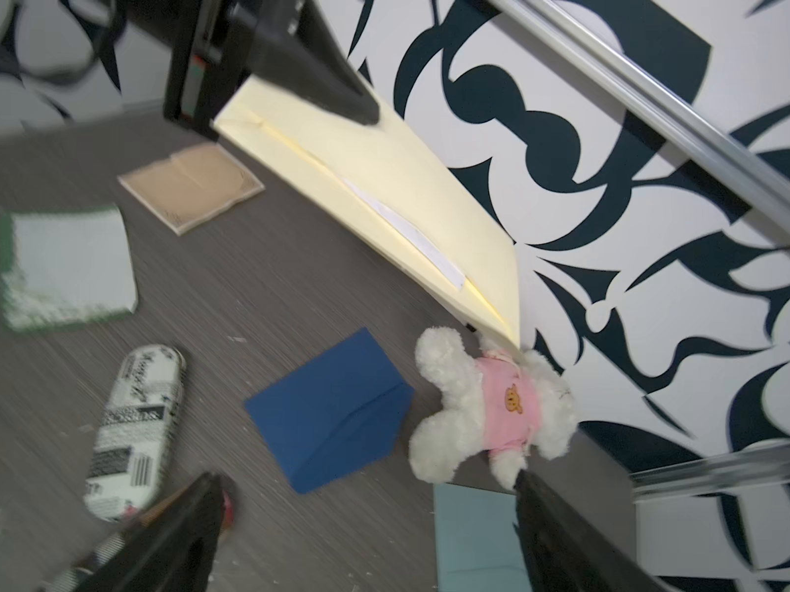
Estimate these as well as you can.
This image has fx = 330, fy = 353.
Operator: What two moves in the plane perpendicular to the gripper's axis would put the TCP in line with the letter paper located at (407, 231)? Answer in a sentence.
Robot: Lining the jaws up with the letter paper requires a translation of 0.6 inches to the right and 1.5 inches up.
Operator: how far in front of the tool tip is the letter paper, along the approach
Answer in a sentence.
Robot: Looking down the gripper's axis, the fingertips are behind the letter paper by 4.4 inches.
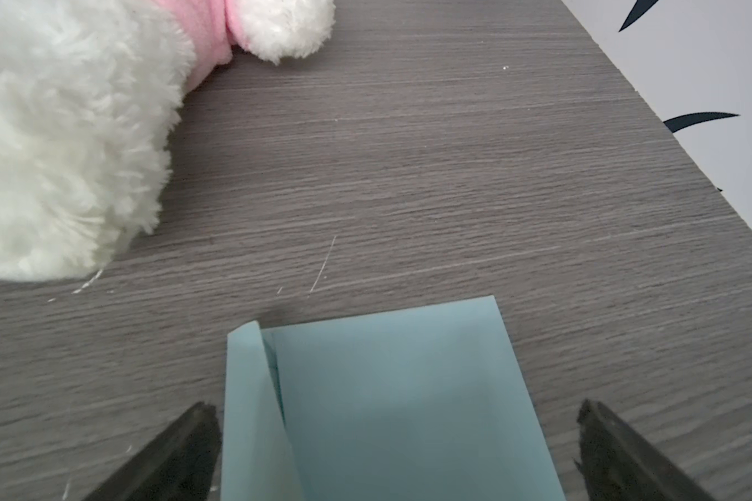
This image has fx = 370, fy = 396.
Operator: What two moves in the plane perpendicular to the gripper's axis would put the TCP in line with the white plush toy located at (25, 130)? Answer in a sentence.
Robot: Lining the jaws up with the white plush toy located at (25, 130) requires a translation of 4.0 inches to the left and 2.4 inches up.
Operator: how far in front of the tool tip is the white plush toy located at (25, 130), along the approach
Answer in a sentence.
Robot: Looking down the gripper's axis, the fingertips are behind the white plush toy located at (25, 130) by 1.4 inches.
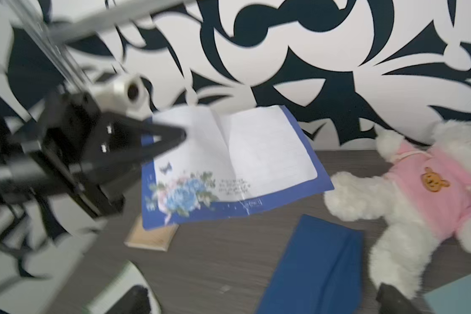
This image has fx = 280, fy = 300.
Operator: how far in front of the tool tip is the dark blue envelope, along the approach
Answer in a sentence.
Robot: Looking down the gripper's axis, the fingertips are behind the dark blue envelope by 9.3 inches.
